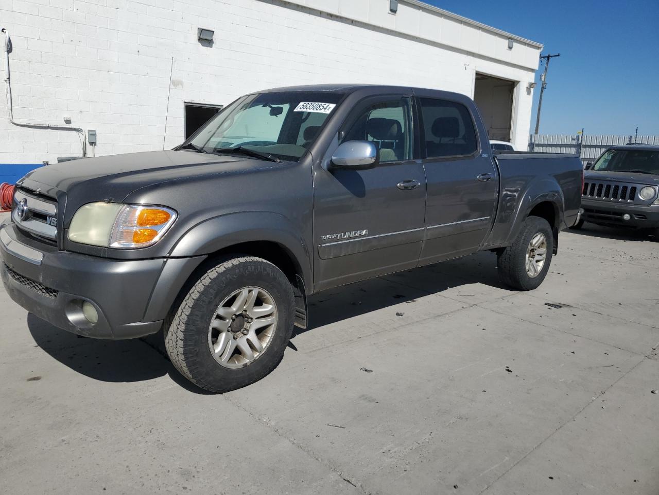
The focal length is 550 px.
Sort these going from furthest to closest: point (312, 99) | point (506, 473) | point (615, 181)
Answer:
point (615, 181) > point (312, 99) > point (506, 473)

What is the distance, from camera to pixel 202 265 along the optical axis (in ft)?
10.4

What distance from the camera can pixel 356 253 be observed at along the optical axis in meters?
3.94

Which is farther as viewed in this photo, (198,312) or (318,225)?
(318,225)

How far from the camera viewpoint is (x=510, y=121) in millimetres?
21891

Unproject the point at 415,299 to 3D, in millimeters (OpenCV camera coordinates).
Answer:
(863, 523, 5457)

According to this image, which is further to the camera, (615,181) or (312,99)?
(615,181)

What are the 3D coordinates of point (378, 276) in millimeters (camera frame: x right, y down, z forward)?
(377, 221, 4223)

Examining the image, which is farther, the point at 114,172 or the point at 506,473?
the point at 114,172

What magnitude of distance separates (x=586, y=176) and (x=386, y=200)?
775 cm

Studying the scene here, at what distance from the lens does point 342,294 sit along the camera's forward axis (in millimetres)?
5582

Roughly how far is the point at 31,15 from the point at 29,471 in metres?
8.98

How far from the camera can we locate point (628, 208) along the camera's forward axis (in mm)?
9445

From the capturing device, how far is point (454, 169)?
15.2 ft

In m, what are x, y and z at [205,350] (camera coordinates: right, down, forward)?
(-0.71, 0.59, 3.12)

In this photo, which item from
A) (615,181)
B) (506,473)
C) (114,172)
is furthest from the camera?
(615,181)

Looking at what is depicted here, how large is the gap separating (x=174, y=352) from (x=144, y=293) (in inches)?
16.4

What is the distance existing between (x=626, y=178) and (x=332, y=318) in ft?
24.5

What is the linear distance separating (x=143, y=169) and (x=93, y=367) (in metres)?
1.40

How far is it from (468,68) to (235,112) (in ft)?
52.0

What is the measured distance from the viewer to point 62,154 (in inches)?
393

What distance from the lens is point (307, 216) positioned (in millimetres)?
3562

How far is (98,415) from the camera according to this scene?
3049 mm
